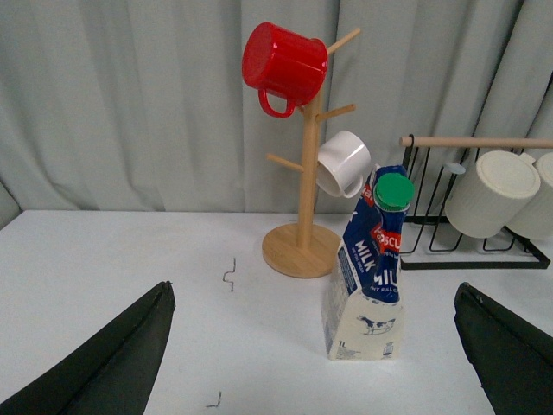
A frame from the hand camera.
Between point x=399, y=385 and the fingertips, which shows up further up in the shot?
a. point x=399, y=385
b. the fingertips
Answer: b
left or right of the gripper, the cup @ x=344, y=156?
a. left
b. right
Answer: b
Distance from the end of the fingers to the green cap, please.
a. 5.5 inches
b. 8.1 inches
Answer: b
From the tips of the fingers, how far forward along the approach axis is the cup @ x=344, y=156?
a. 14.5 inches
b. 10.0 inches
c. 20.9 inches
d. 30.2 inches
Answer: a
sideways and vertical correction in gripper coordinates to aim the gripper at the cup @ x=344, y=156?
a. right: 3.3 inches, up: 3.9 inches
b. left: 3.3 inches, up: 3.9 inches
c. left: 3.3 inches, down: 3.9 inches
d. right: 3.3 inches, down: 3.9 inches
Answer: d
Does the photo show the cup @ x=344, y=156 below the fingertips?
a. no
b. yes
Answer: a
